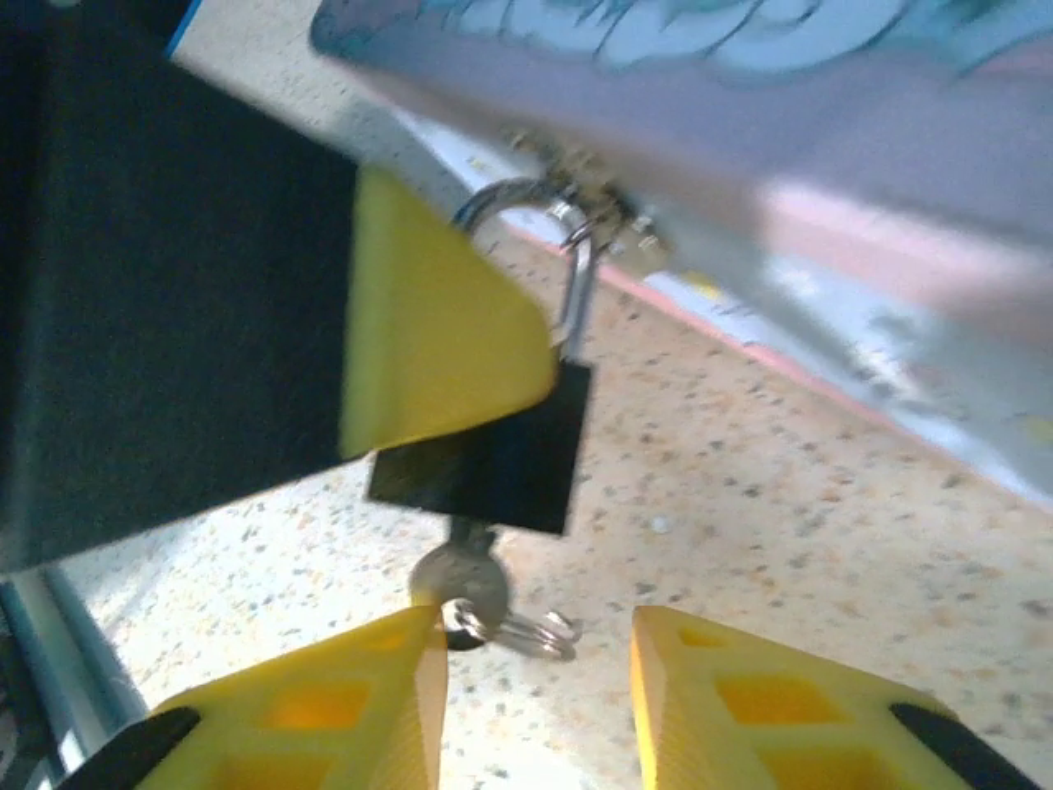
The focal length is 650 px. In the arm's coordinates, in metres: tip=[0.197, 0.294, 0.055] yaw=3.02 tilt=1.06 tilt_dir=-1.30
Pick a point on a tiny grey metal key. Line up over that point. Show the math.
Tiny grey metal key: pixel (458, 581)
Where the gripper would land: (666, 664)
Error right in the picture ~ -0.010 m
Error up in the picture ~ 0.009 m
Picture right, in the arm's axes = (cos(yaw), sin(yaw)) = (cos(3.02), sin(3.02)) = (-0.993, 0.121)
Picture up, in the arm's axes = (-sin(yaw), cos(yaw)) = (-0.121, -0.993)
Move = error right * picture right + error up * picture up = -0.010 * (-0.993, 0.121) + 0.009 * (-0.121, -0.993) = (0.009, -0.010) m
New position = tip + move = (0.197, 0.294) + (0.009, -0.010) = (0.206, 0.284) m
Distance to move = sqrt(0.009**2 + (-0.010)**2) = 0.013 m
Lined up to begin with (within 0.02 m)? 0.013 < 0.02, so yes
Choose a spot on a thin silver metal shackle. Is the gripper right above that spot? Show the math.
Thin silver metal shackle: pixel (578, 293)
Where the gripper would land: (666, 664)
Error right in the picture ~ 0.013 m (measured parallel to the ground, though from here the point appears left of the landing spot)
Error up in the picture ~ 0.054 m
Picture right, in the arm's axes = (cos(yaw), sin(yaw)) = (cos(3.02), sin(3.02)) = (-0.993, 0.121)
Picture up, in the arm's axes = (-sin(yaw), cos(yaw)) = (-0.121, -0.993)
Move = error right * picture right + error up * picture up = 0.013 * (-0.993, 0.121) + 0.054 * (-0.121, -0.993) = (-0.019, -0.052) m
New position = tip + move = (0.197, 0.294) + (-0.019, -0.052) = (0.178, 0.242) m
Distance to move = sqrt((-0.019)**2 + (-0.052)**2) = 0.055 m
Lined up (within 0.02 m)? 0.055 >= 0.02, so no
